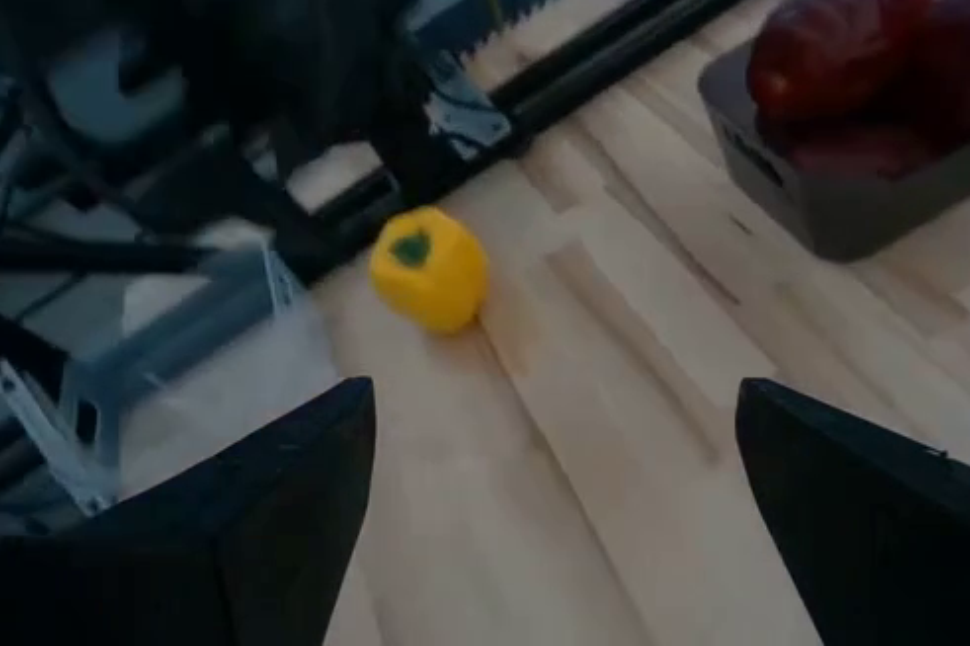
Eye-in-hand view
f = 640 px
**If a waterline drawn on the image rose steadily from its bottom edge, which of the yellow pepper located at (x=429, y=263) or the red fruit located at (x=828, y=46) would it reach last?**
the red fruit

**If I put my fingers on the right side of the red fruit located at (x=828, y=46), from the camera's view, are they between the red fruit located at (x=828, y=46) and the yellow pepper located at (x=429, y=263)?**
no

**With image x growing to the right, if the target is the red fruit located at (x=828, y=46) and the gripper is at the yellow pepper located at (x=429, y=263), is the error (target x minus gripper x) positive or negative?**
positive

